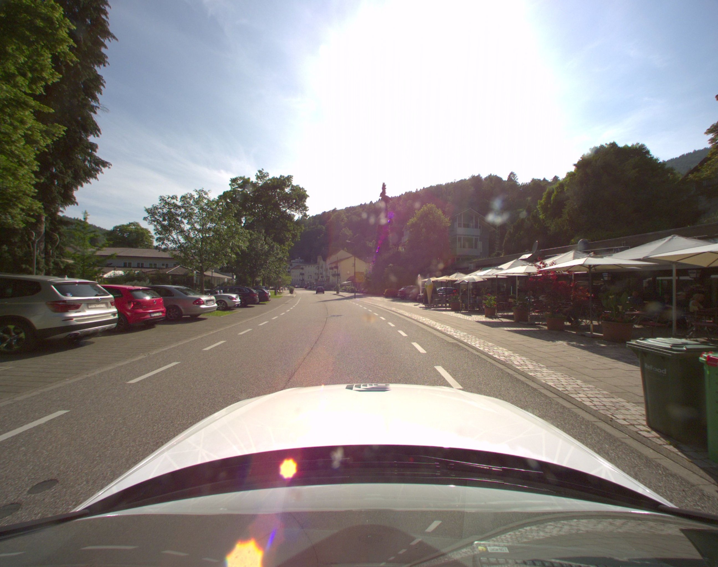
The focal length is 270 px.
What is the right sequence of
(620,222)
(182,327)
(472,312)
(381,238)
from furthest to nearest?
(381,238)
(620,222)
(472,312)
(182,327)

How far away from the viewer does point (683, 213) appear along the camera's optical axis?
27122 millimetres

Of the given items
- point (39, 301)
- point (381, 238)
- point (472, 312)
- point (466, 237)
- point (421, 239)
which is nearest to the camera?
point (39, 301)

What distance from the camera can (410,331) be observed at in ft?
28.1

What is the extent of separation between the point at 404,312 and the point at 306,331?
22.5ft

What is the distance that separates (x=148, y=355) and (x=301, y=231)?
41281 millimetres

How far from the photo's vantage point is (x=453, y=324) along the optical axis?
10.2 metres

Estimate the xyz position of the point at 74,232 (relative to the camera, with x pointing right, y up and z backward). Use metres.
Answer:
(-27.99, 4.66, -25.94)

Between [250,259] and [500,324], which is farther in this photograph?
[250,259]

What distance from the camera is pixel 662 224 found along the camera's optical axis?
85.9 ft

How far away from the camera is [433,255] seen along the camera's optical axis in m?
39.9

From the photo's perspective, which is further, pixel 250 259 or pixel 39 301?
pixel 250 259

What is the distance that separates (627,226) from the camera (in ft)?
90.4

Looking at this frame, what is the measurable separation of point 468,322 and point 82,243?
106 ft

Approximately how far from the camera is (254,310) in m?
17.5

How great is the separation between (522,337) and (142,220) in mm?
16366

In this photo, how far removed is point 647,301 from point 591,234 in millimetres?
22769

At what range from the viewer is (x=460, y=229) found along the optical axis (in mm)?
42292

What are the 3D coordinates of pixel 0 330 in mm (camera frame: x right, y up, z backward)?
(-7628, -999, -5638)

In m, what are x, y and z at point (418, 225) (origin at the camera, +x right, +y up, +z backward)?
(8.44, 8.54, -41.41)

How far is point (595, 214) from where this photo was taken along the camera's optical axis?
96.0 feet

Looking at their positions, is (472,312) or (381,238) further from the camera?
(381,238)

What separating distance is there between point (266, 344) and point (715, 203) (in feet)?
154
